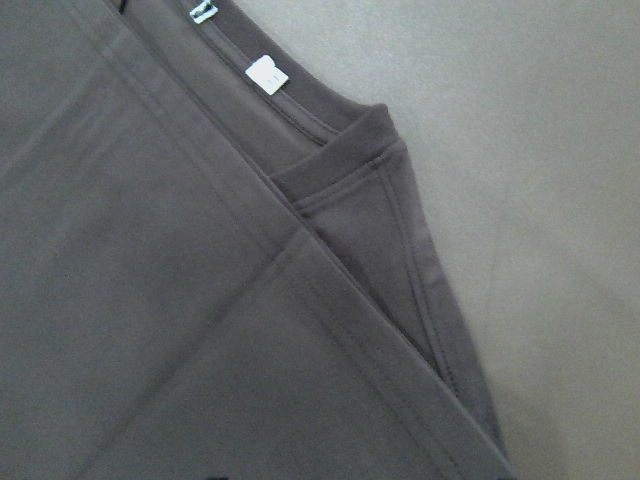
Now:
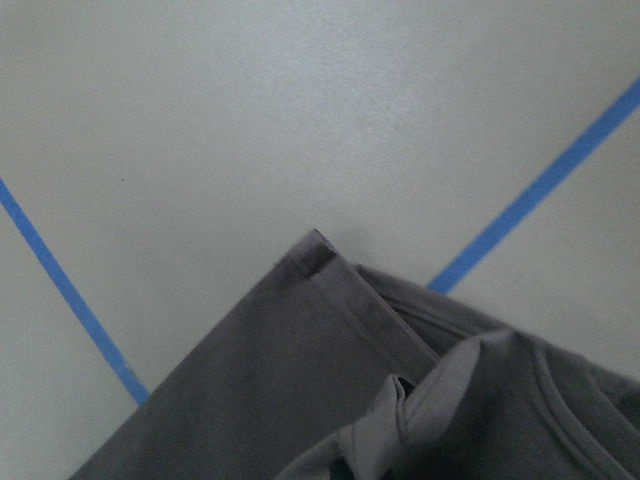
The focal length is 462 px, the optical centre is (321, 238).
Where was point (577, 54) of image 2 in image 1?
out of view
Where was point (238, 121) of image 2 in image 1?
out of view
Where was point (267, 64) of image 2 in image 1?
out of view
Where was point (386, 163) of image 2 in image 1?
out of view
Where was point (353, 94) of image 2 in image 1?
out of view
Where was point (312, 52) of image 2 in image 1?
out of view
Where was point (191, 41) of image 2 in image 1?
out of view
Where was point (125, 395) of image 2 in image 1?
out of view
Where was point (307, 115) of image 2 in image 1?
out of view
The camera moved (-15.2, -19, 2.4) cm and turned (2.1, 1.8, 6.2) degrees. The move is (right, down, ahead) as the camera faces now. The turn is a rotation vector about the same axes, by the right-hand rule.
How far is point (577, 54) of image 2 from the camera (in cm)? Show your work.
Match in image 1: out of view, so can't triangulate
Estimated depth ~ 23.6 cm
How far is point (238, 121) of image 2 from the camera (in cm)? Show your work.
Match in image 1: out of view, so can't triangulate
Estimated depth ~ 27.8 cm
